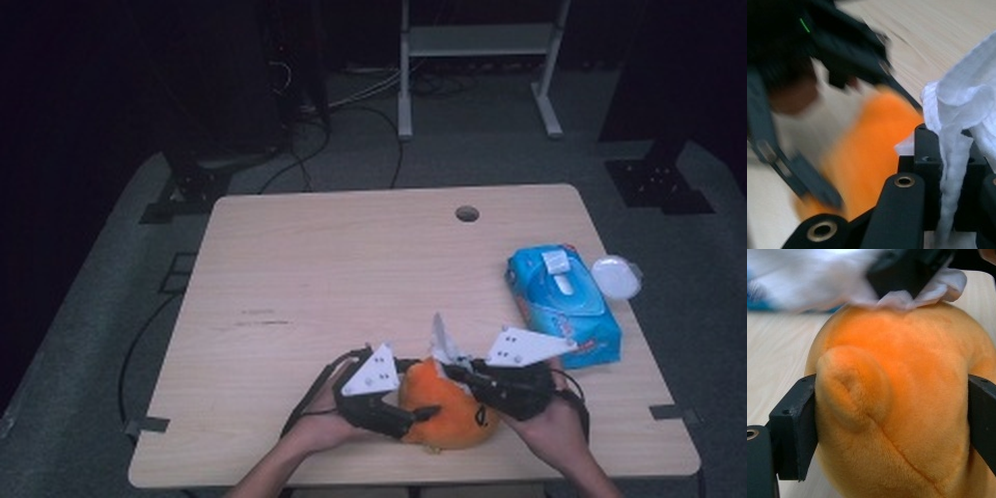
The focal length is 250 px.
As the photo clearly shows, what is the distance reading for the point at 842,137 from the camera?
0.270 m

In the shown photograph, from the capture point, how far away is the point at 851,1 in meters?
0.506

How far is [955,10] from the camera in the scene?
0.451 meters

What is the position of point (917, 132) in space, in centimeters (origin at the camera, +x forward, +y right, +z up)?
(9.4, 1.8, -0.3)

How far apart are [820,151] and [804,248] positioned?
211 millimetres

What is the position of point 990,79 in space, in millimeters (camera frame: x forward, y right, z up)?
(91, 47, 18)

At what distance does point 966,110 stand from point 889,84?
2.95 inches

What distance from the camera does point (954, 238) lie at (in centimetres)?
7.8

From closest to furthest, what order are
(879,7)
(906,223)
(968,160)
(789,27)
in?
(906,223), (968,160), (789,27), (879,7)

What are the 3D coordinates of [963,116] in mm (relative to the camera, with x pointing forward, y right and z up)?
(90, 35, 3)

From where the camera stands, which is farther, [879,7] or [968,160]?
[879,7]

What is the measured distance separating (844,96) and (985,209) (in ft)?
0.869

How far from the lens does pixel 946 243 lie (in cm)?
7.7

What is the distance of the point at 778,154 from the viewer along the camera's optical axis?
0.127 m

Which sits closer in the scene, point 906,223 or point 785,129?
point 906,223

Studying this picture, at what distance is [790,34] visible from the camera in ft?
0.484

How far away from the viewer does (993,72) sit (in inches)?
3.54

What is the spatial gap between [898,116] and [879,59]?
0.054 m

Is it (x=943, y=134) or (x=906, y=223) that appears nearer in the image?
(x=906, y=223)

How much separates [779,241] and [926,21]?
0.393 m

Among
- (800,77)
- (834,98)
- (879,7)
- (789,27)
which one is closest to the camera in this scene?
(789,27)

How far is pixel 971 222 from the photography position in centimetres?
7.6

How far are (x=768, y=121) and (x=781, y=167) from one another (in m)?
0.023
